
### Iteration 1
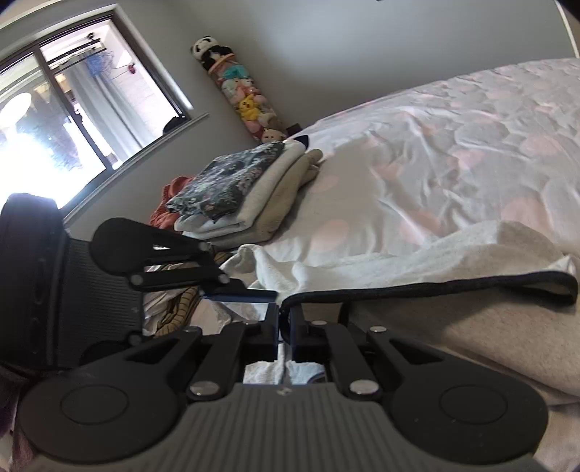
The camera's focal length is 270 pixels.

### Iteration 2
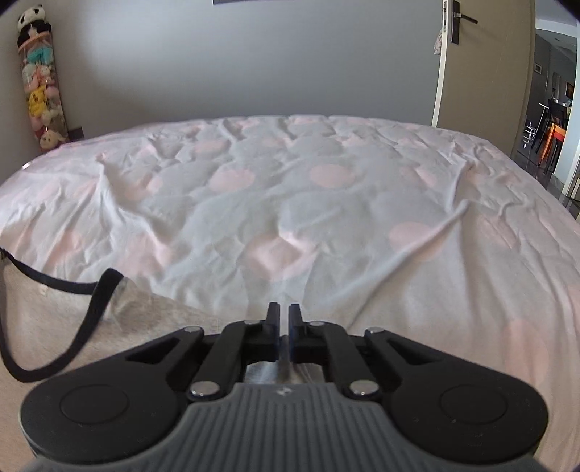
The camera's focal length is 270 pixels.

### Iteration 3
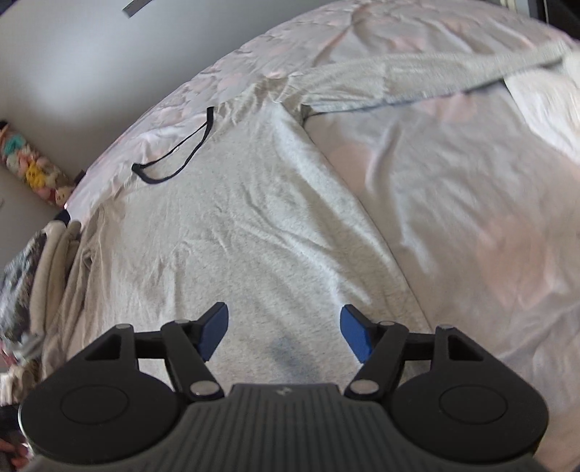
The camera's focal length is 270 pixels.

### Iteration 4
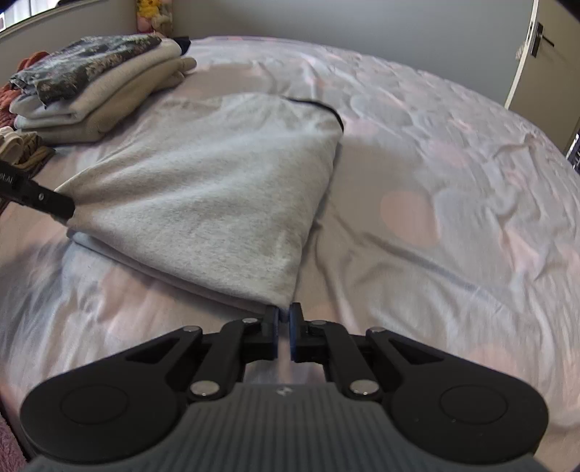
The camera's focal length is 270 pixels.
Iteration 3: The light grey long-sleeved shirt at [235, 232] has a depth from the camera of 0.3 m.
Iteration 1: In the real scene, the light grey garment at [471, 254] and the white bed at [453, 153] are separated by 0.3 m, point to point.
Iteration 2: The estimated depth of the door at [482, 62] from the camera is 0.9 m.
